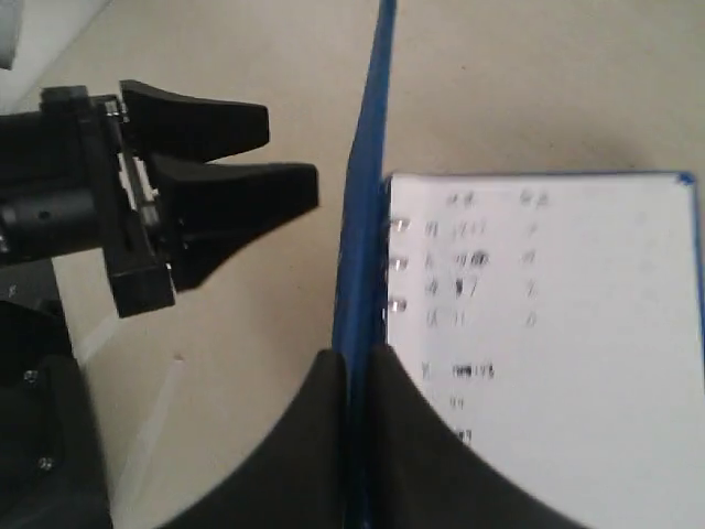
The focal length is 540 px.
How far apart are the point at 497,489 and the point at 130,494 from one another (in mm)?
367

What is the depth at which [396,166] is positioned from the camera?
35.4 cm

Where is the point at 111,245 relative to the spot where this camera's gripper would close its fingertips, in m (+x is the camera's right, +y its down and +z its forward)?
(-0.082, -0.032, 0.064)

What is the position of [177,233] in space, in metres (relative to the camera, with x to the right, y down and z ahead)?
(-0.061, -0.003, 0.193)

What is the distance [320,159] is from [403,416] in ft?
1.04

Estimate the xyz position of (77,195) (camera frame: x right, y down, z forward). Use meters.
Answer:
(-0.101, -0.017, 0.202)

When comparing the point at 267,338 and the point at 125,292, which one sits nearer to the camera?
the point at 125,292

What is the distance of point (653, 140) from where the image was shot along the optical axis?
0.924ft

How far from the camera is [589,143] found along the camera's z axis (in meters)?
0.30

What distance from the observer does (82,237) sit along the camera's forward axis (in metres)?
0.21

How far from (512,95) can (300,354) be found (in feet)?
0.68

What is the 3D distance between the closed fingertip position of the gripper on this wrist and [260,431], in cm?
23.5

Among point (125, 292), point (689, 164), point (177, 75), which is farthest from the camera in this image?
point (177, 75)

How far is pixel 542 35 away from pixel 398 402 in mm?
310

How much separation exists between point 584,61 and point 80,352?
42.1 cm

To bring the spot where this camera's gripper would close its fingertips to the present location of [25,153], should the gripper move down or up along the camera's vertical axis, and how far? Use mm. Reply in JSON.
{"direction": "up", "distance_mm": 66}

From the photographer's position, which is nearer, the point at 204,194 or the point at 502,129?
the point at 204,194

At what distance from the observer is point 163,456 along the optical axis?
1.189ft

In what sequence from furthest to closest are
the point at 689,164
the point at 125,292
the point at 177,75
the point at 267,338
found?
the point at 177,75
the point at 267,338
the point at 689,164
the point at 125,292

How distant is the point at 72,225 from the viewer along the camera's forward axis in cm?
20.4

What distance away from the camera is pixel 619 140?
0.951 ft

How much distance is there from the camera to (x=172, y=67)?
1.720 feet

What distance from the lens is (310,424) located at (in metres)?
0.08

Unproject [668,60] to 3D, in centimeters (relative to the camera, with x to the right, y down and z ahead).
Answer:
(16.9, -9.7, 29.2)

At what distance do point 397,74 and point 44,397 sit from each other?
340 mm

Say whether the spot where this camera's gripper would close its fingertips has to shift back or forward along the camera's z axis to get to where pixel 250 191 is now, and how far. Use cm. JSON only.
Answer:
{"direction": "forward", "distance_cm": 8.1}

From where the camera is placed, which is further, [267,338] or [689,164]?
[267,338]
